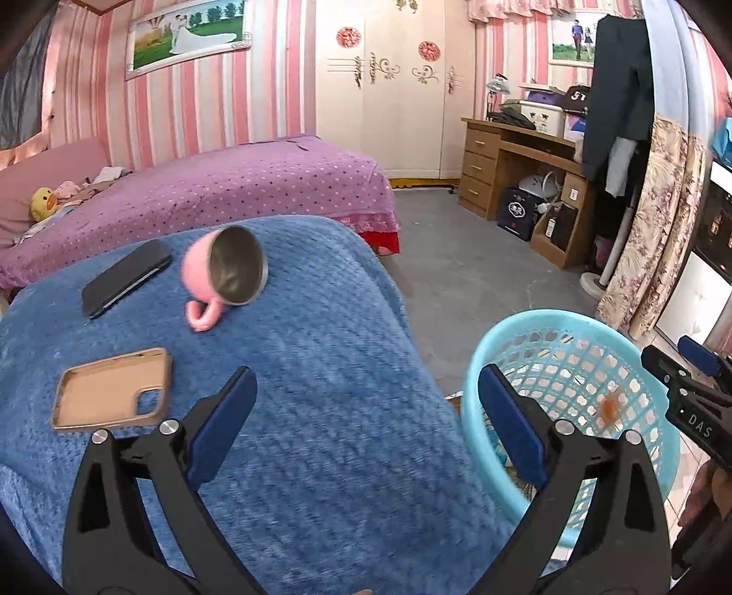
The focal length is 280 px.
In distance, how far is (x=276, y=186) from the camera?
0.881 metres

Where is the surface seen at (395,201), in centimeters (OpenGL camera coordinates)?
(24.3, 72.4, -219.0)

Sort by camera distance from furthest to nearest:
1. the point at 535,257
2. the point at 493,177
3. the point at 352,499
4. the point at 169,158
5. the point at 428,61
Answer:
1. the point at 169,158
2. the point at 428,61
3. the point at 493,177
4. the point at 535,257
5. the point at 352,499

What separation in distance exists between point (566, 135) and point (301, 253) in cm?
201.8

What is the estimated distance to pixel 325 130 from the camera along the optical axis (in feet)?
6.650

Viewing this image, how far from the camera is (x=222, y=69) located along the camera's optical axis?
181.3 centimetres

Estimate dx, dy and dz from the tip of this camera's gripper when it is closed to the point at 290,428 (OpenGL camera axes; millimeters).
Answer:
(-48, -54, -32)

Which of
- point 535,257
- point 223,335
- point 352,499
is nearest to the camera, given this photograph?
point 352,499

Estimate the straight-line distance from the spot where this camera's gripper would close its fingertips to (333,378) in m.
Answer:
0.079

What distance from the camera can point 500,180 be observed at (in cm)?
175.8

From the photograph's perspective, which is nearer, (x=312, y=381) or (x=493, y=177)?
(x=312, y=381)

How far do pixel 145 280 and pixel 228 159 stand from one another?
1221mm

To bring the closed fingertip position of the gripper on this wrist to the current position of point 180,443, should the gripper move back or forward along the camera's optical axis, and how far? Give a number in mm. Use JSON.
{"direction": "back", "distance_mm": 72}

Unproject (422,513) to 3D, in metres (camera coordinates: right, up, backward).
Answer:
(0.032, -0.122, -0.118)

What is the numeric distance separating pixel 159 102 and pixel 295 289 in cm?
304.6

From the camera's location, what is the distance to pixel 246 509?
11.5 centimetres

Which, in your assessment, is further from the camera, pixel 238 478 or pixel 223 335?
pixel 223 335

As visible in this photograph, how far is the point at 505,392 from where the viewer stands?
3.39 inches

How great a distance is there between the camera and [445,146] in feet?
7.970

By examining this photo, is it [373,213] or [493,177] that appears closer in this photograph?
[373,213]

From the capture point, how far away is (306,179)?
907 mm

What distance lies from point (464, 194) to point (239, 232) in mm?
2199

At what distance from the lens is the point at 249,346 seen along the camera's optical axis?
21.8 cm

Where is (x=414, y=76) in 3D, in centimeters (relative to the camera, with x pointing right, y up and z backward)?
(43.6, 190.9, -196.0)

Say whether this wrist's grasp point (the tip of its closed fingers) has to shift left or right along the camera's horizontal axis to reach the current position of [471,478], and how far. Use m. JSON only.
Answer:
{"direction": "right", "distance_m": 0.065}

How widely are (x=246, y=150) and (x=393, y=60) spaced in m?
1.498

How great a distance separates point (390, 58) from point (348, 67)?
0.391 m
